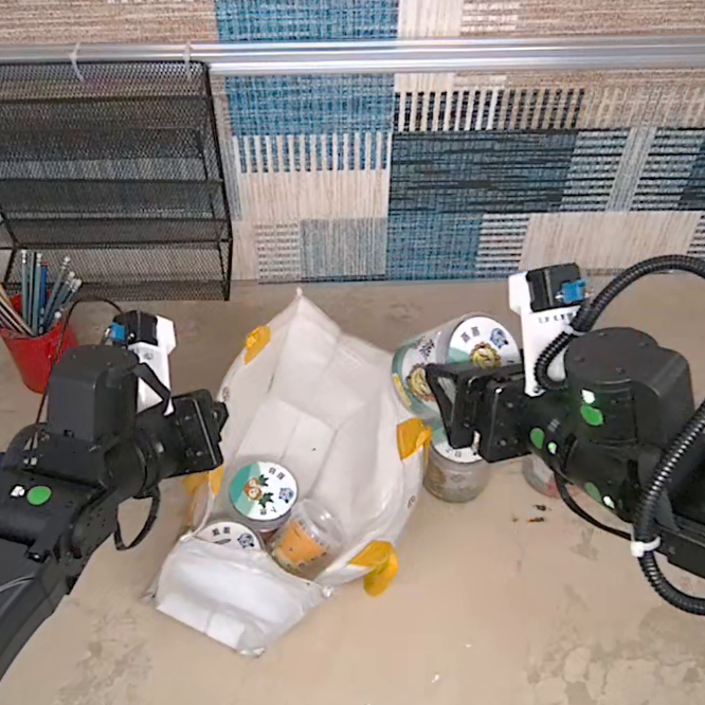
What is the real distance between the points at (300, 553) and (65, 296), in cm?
46.4
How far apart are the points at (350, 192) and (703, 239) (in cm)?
54.6
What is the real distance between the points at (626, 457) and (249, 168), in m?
0.763
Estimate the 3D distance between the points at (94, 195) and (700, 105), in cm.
82.8
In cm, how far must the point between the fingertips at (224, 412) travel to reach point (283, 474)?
17.0
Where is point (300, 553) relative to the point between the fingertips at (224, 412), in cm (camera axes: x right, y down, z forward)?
7.0, 15.5, 7.9
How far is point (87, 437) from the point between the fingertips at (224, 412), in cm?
22.5
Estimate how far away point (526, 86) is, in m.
1.024
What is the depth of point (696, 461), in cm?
51.0
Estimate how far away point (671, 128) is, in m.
1.074
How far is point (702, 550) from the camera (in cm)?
46.0
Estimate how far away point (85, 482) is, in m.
0.578
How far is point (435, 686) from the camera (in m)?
0.858
